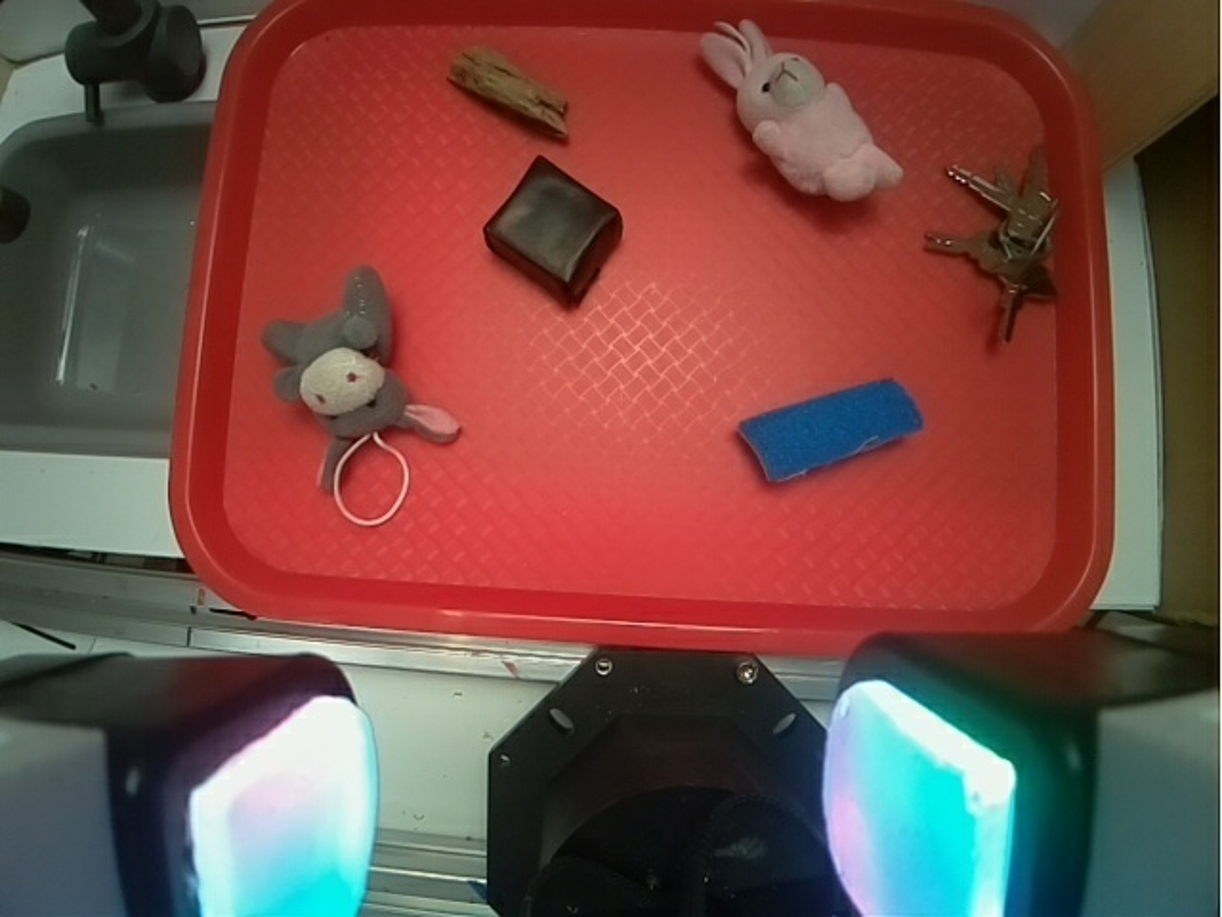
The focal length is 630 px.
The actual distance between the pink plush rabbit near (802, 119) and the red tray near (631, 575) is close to 20.9 centimetres.
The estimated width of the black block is 5.0 centimetres.
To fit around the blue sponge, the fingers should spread 2.9 centimetres.
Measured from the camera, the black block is 26.8 centimetres away.
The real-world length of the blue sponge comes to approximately 7.4 centimetres.
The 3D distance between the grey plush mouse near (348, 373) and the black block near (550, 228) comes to 10.5 centimetres.
